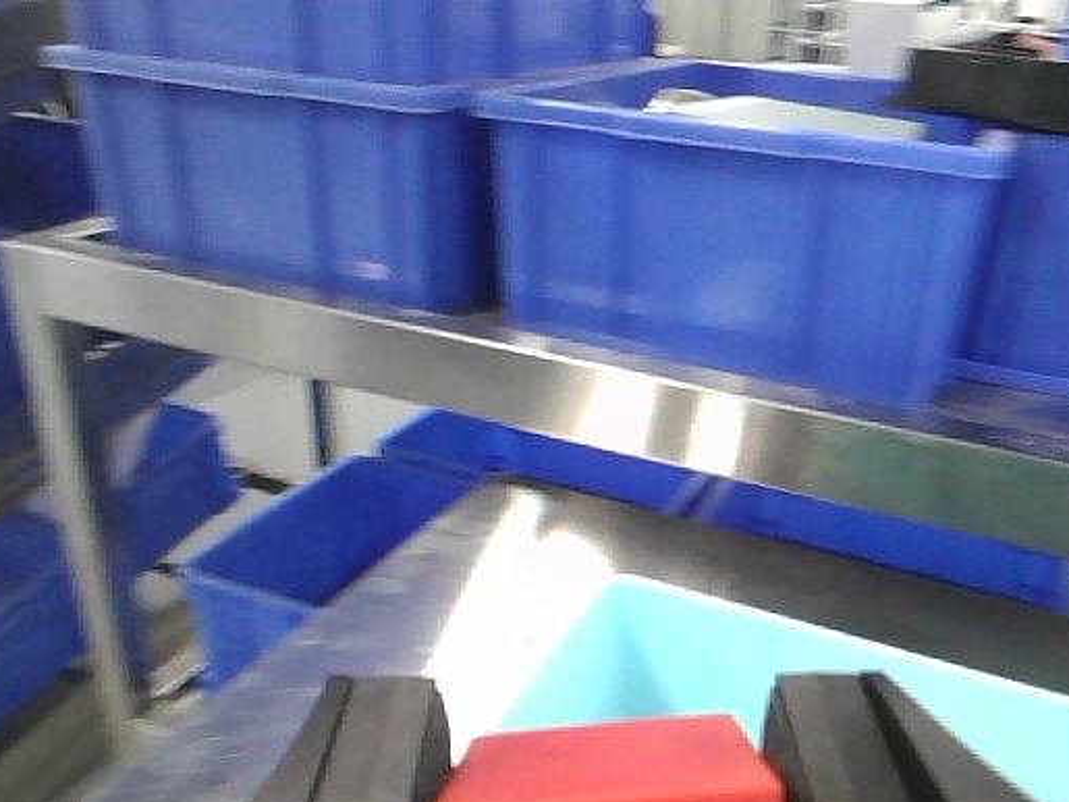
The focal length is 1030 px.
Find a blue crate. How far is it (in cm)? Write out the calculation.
Location: (802, 258)
Opposite edges: (497, 160), (980, 262)
Span in the image = √((980 - 497)² + (262 - 160)²) = 494 px
Actual span ≈ 33.2 cm
Depth = focal length × actual span / span in the image = 1030 × 33.2 / 494 = 69.2 cm
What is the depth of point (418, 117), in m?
0.717
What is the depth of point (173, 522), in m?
1.605
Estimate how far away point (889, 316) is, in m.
0.666
